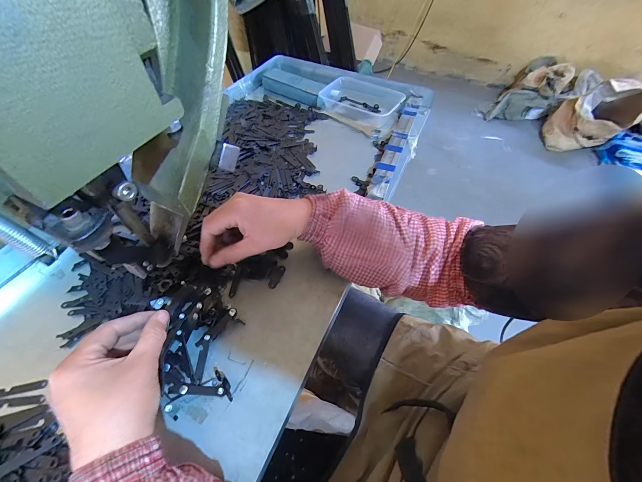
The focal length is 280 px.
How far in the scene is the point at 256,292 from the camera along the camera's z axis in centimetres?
36.0

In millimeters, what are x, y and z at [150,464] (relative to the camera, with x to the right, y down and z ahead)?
(-122, 160, 200)

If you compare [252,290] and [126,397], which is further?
[252,290]

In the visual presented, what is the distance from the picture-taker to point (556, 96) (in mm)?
1988

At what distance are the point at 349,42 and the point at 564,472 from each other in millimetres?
1806

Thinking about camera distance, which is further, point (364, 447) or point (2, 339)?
point (364, 447)

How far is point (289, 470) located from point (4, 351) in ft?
1.748

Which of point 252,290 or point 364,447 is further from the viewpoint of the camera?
point 364,447

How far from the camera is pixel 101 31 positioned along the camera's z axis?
124 millimetres

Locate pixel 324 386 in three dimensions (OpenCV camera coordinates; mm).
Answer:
(12, 487, 938)

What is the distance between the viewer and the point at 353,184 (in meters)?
0.479

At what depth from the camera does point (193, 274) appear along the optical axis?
1.177ft

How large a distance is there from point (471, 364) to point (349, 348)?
206mm

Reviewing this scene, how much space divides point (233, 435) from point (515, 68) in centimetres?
293.3

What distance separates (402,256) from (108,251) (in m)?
0.287

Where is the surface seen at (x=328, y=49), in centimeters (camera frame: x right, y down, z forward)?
(4.1, -108.8, 159.1)

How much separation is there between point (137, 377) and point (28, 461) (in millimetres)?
140

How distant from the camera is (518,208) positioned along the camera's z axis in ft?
5.704

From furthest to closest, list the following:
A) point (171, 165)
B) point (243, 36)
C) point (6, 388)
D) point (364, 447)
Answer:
point (243, 36), point (364, 447), point (6, 388), point (171, 165)

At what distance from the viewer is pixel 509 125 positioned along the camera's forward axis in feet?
6.673

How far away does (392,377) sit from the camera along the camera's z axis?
486 millimetres

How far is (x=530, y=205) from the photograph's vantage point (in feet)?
5.696

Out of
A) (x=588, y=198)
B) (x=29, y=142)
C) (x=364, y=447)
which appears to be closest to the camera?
(x=29, y=142)
